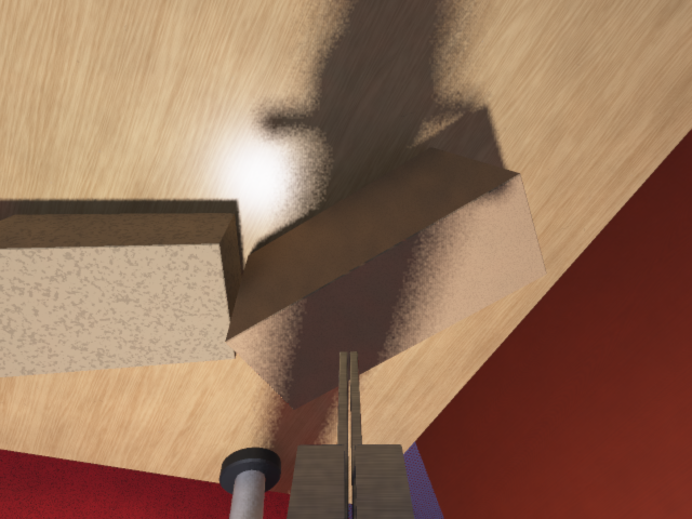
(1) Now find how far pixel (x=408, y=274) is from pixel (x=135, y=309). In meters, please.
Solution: 0.223
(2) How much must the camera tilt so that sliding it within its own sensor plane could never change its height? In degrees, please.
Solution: 27
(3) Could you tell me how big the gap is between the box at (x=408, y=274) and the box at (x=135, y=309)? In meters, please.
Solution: 0.009
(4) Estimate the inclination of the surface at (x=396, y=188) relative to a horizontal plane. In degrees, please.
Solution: 90
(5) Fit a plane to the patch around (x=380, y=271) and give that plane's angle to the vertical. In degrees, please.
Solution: 90
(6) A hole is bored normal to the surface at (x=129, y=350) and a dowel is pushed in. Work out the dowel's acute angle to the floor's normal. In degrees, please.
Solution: 0
